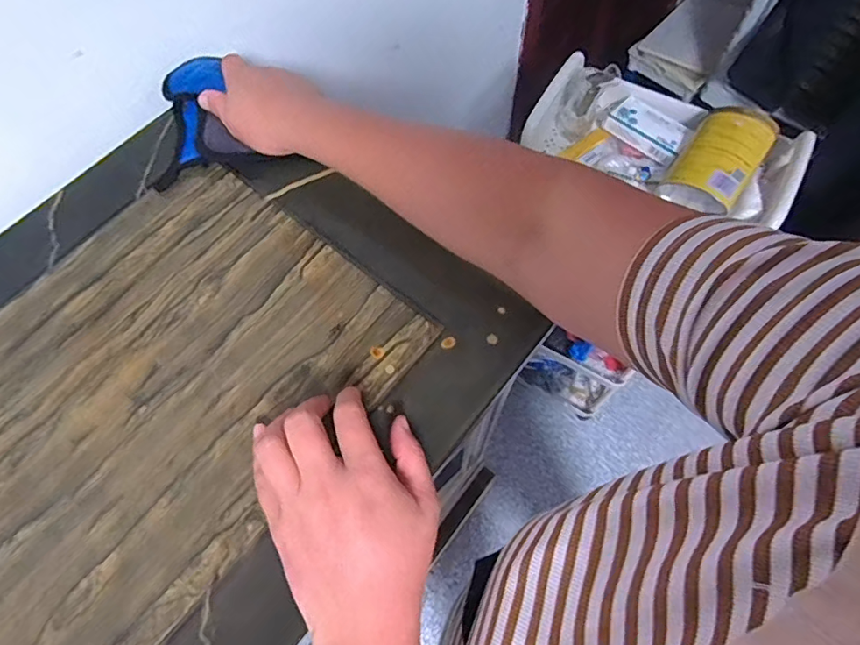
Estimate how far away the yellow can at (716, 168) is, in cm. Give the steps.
Endpoints: (753, 110), (687, 207)
Real size ≈ 17.4 cm
Size in the image = √((753 - 687)² + (207 - 110)²) = 117 px
Focal length ≈ 500 px
Distance from the camera = focal length · real size / size in the image = 500 · 17.4 / 117 = 74.4 cm
